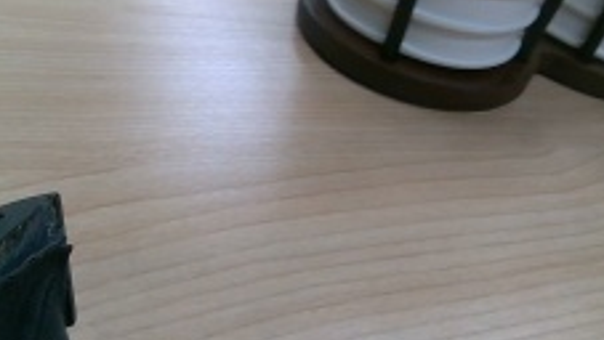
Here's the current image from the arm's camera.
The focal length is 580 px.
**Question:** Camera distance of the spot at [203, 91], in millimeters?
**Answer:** 204 mm

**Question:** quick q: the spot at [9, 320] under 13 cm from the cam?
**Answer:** yep

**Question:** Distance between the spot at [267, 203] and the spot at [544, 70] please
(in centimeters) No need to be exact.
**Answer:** 16 cm

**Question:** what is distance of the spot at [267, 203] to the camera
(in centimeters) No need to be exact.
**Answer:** 17 cm

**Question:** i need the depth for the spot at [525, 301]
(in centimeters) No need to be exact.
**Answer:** 16 cm

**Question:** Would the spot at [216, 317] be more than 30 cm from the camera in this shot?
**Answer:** nope

